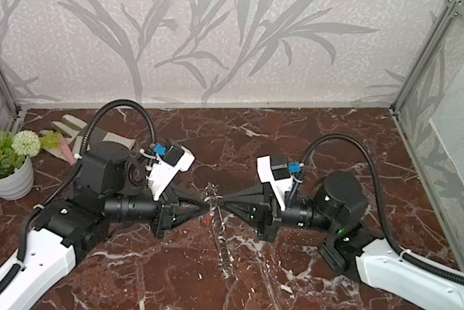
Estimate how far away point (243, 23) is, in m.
1.078
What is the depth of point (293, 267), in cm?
91.9
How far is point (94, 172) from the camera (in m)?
0.570
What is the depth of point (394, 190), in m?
1.057
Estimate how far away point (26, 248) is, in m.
0.510
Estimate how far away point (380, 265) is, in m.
0.579
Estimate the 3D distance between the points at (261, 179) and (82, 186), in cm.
27.2
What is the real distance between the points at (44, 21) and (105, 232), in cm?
69.6
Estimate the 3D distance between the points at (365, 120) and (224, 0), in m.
0.563
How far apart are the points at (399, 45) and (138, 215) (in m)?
0.916
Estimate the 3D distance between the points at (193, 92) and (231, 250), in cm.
51.2
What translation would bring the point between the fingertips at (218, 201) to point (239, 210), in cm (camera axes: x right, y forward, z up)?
3.8, 0.4, -1.7
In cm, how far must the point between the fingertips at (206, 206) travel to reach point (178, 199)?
6.9
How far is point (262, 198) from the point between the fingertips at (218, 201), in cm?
7.8
